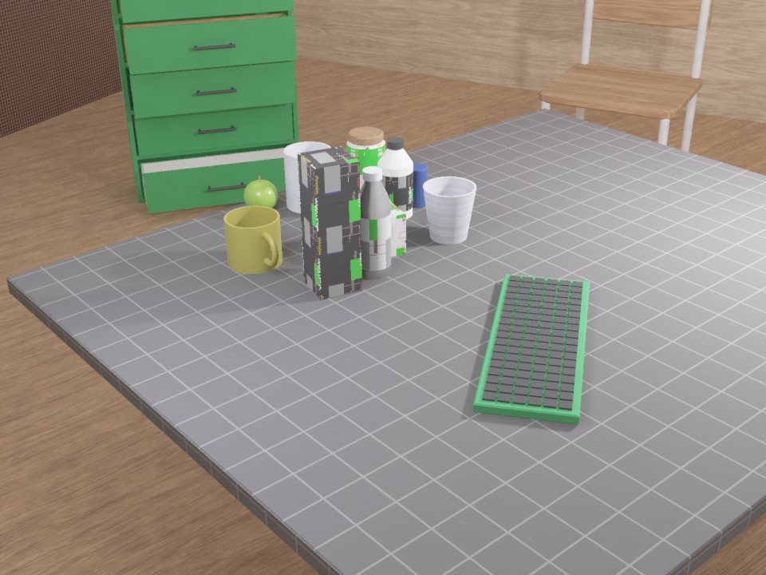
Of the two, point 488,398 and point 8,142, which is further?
point 8,142

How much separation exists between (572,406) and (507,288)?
12.16 inches

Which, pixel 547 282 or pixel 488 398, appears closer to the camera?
pixel 488 398

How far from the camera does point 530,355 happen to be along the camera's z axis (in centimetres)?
131.9

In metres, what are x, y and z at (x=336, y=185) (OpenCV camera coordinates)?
(-0.067, -0.146, 1.417)

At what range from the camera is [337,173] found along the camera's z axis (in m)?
1.410

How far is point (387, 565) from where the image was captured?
1.001 meters

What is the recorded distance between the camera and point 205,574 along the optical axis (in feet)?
6.311

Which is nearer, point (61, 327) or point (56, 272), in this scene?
point (61, 327)

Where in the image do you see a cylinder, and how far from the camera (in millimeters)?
(418,184), 1770 millimeters

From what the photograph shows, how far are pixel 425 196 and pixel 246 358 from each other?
0.459m

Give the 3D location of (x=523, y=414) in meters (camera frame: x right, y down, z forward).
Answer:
(0.174, 0.157, 1.216)

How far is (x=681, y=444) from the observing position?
1.172m

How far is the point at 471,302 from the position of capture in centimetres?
148.2

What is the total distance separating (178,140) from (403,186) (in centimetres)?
193.4

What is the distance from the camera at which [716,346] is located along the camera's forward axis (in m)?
1.366

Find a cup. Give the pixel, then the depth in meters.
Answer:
[449, 209], 1.617 meters

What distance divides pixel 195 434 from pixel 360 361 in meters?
0.255

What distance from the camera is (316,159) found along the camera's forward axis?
1.422 metres
